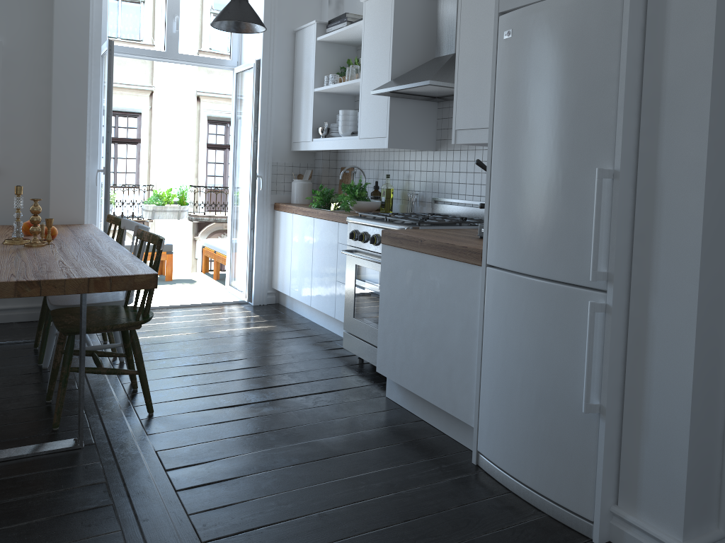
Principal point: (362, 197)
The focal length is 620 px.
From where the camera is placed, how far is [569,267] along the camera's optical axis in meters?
2.10

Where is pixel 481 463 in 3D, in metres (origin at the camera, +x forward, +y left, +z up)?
(2.49, -0.48, -1.06)

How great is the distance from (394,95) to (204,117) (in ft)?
32.9

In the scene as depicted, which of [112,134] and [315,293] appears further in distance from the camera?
[112,134]

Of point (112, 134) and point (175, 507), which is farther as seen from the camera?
point (112, 134)

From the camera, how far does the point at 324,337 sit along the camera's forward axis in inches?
172

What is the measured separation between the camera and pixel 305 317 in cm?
494

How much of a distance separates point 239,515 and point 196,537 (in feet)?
0.57

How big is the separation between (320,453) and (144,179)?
11.2m

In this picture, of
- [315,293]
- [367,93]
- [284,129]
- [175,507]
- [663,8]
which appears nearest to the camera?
[663,8]

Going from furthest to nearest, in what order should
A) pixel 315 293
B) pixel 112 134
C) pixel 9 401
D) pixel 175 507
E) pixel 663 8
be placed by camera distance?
pixel 112 134
pixel 315 293
pixel 9 401
pixel 175 507
pixel 663 8

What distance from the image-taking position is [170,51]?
17.5ft

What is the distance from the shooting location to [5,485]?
7.26 feet

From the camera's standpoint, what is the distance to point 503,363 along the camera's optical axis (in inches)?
93.0

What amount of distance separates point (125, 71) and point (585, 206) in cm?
1209

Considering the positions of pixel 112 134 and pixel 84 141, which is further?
pixel 112 134

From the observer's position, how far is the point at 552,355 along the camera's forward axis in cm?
215

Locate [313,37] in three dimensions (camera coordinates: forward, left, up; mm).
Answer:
(5041, 398, 1291)

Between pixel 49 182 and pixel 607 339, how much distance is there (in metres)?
3.93

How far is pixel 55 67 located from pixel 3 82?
0.38 metres

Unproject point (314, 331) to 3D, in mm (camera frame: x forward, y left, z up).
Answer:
(4512, 346, -976)

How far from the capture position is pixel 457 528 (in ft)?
6.76

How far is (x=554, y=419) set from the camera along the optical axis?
2141mm
